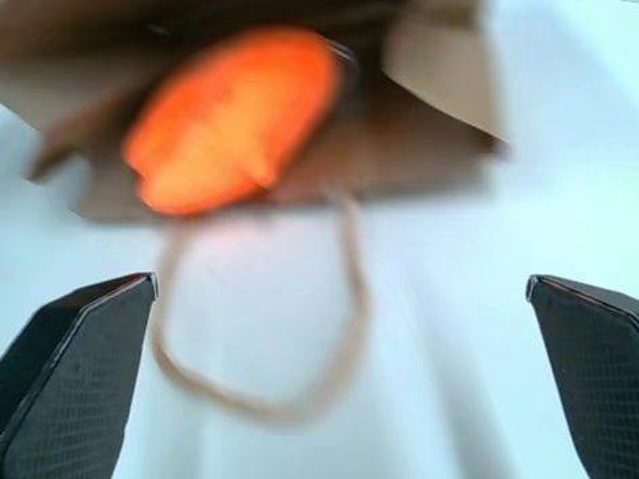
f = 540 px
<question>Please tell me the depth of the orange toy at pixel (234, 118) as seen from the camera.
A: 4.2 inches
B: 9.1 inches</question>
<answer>B</answer>
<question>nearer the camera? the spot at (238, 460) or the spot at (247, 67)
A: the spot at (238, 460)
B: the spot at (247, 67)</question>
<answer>A</answer>
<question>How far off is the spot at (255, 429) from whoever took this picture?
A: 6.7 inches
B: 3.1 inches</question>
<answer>A</answer>
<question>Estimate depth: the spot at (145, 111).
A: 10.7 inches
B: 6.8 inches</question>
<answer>A</answer>
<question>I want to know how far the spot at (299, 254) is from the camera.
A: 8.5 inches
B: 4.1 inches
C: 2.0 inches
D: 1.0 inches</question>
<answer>A</answer>
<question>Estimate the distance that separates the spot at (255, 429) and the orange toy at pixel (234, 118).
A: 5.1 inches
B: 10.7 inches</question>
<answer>A</answer>
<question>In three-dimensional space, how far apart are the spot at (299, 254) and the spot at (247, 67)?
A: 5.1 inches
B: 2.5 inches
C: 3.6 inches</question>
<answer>C</answer>
